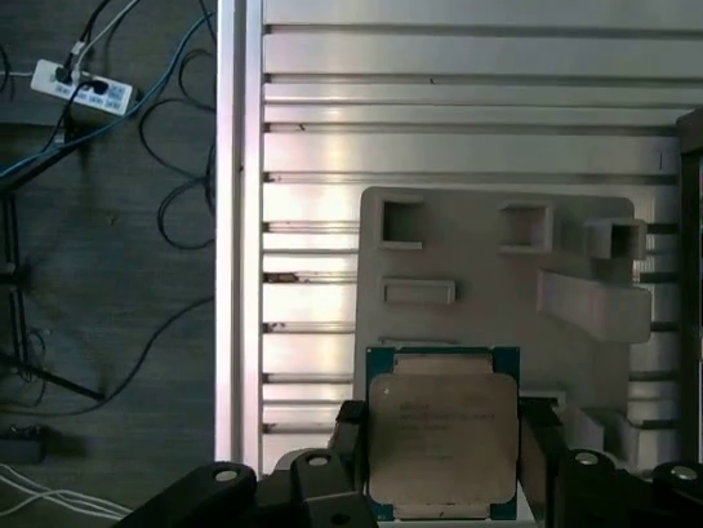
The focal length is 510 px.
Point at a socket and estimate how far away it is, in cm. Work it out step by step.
Location: (116, 101)
Endpoints: (33, 74), (130, 102)
Span in the image = √((130 - 33)² + (102 - 74)²) = 101 px
Physical span ≈ 23.5 cm
Distance = focal length · physical span / span in the image = 510 · 23.5 / 101 = 118.7 cm
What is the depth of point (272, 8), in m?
0.409
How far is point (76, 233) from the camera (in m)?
1.210
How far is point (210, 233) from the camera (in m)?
1.220
